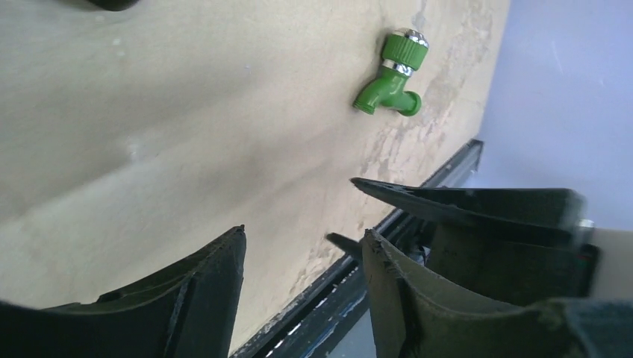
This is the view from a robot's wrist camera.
The spot at pixel [280, 196] appears at a camera distance of two hundred sixty-five millimetres.
Of the spot at pixel [132, 247] and the spot at pixel [100, 143], nearest the camera position is the spot at pixel [100, 143].
The distance between the lens and the spot at pixel [586, 339] is thirty-one millimetres.
Of the spot at pixel [350, 35] and the spot at pixel [81, 285], the more distant from the viewpoint is the spot at pixel [350, 35].
